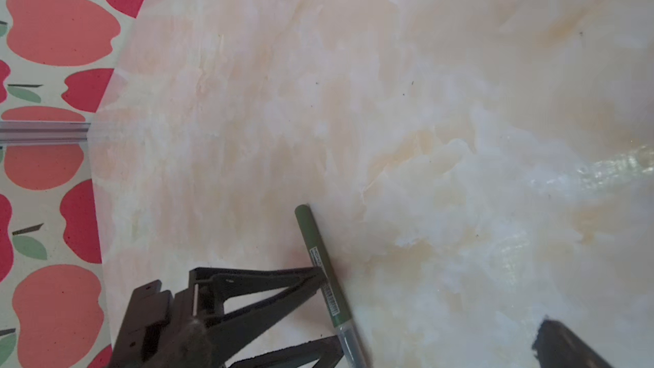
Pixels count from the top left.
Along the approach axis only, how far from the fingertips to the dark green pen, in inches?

3.8 in forward.

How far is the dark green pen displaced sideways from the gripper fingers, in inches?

0.9 in left or so.

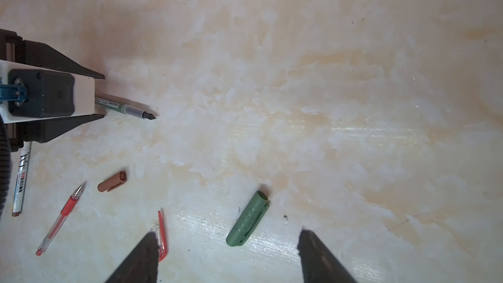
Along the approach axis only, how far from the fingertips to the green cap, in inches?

3.5 in forward.

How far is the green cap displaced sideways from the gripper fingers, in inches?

1.1 in right or so.

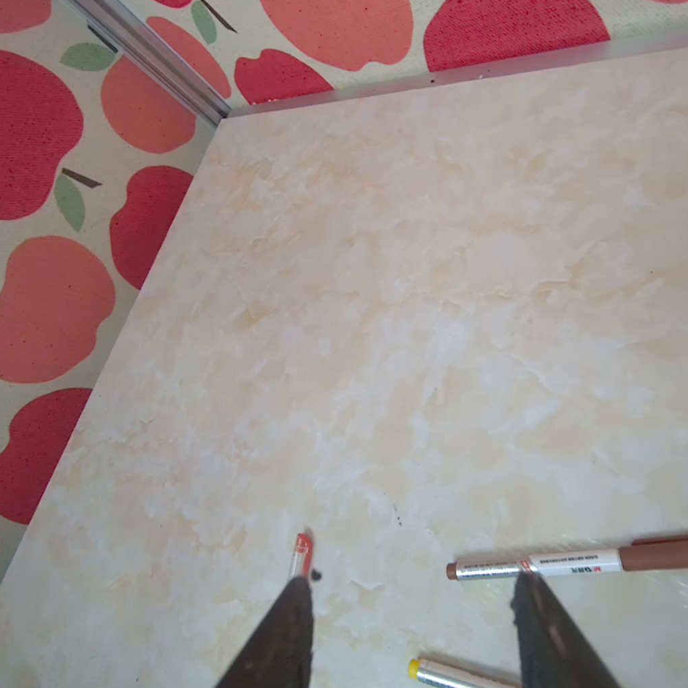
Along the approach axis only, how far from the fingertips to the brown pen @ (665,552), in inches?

3.7 in forward.

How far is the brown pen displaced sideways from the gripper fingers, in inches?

5.0 in right or so.

